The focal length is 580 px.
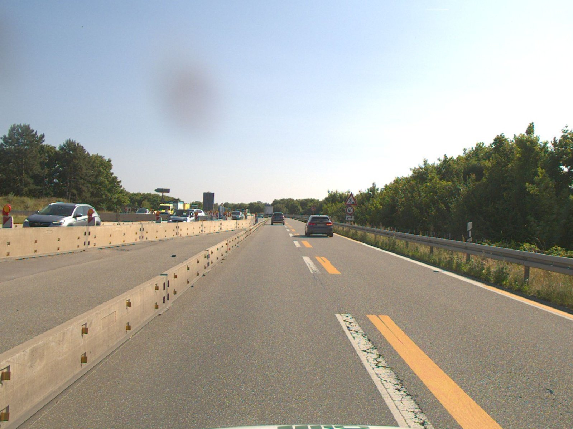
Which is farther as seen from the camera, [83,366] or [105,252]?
[105,252]

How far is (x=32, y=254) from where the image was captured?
17.3m

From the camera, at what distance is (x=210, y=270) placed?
14856 mm

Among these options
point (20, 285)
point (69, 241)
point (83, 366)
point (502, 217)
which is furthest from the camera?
point (502, 217)

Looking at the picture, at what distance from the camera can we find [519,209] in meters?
25.6

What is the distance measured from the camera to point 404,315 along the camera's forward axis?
8.71 m

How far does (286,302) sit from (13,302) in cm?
438

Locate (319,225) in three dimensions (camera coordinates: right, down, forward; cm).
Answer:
(216, 70, 3771)

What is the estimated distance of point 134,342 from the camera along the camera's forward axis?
6693 mm

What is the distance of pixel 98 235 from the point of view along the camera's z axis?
22.2 metres

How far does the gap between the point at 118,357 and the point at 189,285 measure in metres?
5.45

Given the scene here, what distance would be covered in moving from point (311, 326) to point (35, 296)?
5.11m

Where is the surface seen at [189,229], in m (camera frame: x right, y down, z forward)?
(-5.93, 0.88, 35.61)

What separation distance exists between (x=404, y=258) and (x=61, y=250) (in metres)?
11.5

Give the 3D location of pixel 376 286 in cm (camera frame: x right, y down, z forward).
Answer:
(188, 145, 1214)

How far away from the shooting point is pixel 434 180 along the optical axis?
35.1m

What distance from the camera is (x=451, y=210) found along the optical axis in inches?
1156

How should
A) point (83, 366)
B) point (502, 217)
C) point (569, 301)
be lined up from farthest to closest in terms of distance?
point (502, 217) > point (569, 301) > point (83, 366)

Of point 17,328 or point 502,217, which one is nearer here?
point 17,328

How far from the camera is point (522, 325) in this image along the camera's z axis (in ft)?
26.6

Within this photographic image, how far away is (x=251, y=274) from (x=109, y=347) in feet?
26.8

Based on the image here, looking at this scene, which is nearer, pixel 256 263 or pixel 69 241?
pixel 256 263

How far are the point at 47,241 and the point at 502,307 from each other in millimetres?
14048
